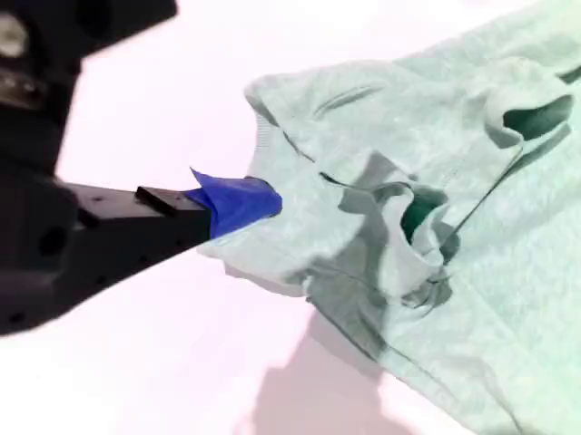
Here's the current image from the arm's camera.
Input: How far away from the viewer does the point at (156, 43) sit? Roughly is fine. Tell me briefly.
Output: The estimated depth of the point at (156, 43) from the camera is 27 centimeters.
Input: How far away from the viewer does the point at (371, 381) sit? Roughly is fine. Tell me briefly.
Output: The estimated depth of the point at (371, 381) from the camera is 15 centimeters.
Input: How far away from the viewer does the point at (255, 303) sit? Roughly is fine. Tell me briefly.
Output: The estimated depth of the point at (255, 303) from the camera is 19 centimeters.
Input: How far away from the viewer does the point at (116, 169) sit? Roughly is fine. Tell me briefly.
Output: The estimated depth of the point at (116, 169) from the camera is 28 centimeters.
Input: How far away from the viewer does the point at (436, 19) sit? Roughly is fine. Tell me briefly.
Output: The estimated depth of the point at (436, 19) from the camera is 15 centimeters.
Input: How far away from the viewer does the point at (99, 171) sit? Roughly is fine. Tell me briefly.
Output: The estimated depth of the point at (99, 171) from the camera is 29 centimeters.
